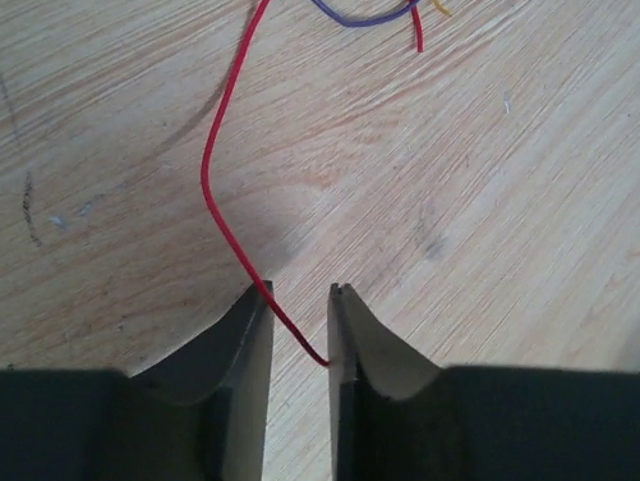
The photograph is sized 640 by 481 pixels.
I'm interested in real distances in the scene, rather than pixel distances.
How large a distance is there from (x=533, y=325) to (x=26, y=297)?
0.819ft

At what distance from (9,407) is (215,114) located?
0.11 metres

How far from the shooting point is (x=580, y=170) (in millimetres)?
278

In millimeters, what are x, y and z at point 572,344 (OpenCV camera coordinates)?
(156, 65, 316)

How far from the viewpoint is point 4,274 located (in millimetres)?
109

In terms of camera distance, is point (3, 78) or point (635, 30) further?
point (635, 30)

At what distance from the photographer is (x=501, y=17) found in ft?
0.68

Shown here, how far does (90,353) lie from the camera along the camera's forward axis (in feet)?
0.41

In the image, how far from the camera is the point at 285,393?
0.17 m

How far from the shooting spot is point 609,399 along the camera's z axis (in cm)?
3.4

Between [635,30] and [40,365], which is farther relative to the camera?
[635,30]

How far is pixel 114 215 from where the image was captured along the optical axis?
4.81 inches

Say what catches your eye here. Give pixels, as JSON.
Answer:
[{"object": "red strand", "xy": [206, 168]}]

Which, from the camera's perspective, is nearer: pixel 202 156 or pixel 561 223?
pixel 202 156

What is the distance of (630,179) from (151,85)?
31.3cm

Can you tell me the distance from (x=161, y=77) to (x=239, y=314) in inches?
2.46

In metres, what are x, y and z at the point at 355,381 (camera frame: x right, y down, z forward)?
(0.005, 0.021, 0.075)

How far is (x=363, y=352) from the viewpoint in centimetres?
8.9
